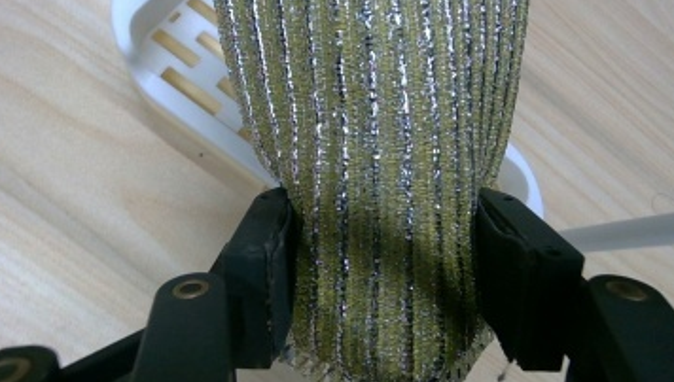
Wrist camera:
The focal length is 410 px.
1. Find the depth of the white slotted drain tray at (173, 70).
approx. 13.9 cm
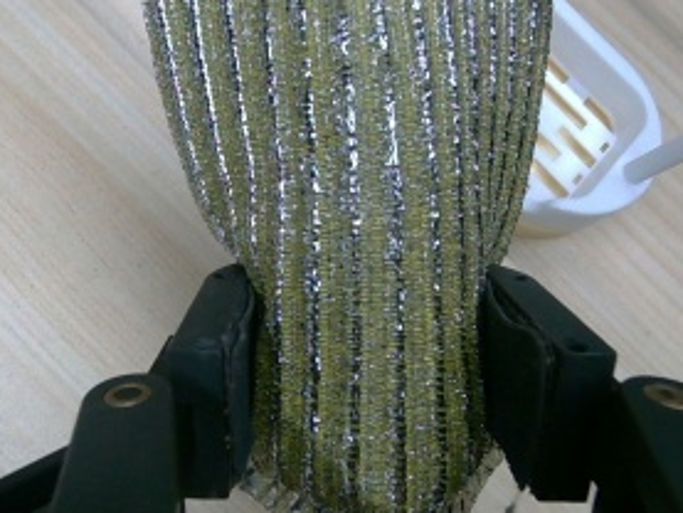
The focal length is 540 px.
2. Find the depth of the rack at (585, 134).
approx. 19.6 cm
